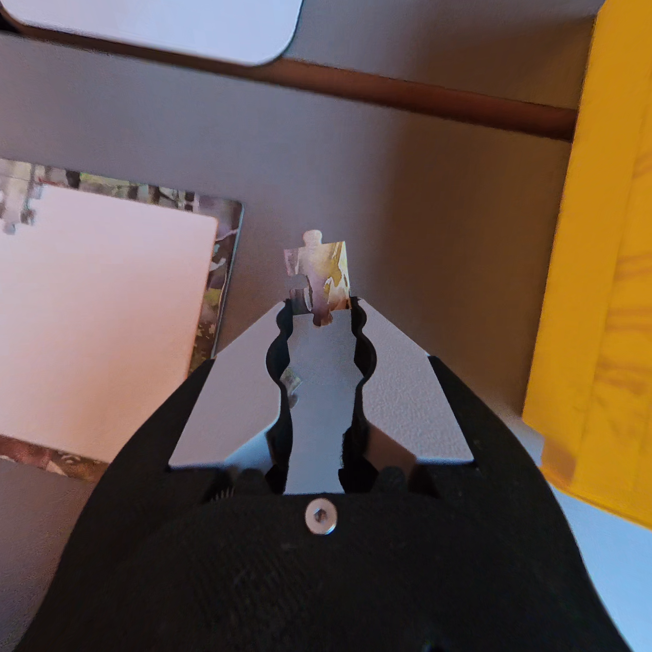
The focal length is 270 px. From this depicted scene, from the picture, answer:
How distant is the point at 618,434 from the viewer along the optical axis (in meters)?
0.107

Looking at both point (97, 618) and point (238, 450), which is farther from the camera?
point (238, 450)

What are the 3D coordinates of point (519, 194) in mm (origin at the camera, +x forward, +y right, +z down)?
(177, 125, -85)

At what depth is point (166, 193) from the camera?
194 mm

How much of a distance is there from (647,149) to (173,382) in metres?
0.283

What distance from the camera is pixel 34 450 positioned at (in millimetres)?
199

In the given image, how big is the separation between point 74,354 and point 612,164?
34.7cm

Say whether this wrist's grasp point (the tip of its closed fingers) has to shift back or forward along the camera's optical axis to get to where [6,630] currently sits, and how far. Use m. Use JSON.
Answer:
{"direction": "forward", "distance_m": 0.047}

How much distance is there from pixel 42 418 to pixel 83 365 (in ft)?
0.163

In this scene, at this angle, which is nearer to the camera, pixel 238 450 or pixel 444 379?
pixel 238 450

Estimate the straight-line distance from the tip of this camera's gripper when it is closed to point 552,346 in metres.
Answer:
0.134

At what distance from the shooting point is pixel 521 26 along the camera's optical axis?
0.178 m

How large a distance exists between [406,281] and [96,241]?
222 mm

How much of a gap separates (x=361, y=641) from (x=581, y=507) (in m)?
0.218

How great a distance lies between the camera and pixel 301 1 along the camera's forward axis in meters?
0.186

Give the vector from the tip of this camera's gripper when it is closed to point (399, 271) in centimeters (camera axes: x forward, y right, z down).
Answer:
(2.9, 5.1, -2.3)

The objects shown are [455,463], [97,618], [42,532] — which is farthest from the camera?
[42,532]

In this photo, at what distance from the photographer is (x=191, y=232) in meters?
0.192

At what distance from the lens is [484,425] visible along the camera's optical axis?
0.071 metres

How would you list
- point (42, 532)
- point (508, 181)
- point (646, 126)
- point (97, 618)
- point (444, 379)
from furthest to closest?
point (42, 532)
point (508, 181)
point (646, 126)
point (444, 379)
point (97, 618)

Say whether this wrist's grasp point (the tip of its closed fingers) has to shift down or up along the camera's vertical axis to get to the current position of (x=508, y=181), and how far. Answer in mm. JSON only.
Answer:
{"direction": "up", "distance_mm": 80}

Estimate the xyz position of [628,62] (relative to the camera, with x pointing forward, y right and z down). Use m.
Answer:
(0.140, 0.155, -0.135)

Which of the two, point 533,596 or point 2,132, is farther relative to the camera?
point 2,132

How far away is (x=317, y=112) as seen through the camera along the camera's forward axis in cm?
18.7

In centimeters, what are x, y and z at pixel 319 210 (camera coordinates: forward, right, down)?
(18.6, -0.4, -7.9)

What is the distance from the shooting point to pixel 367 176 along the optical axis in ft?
0.605

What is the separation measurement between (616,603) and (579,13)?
1.221 feet
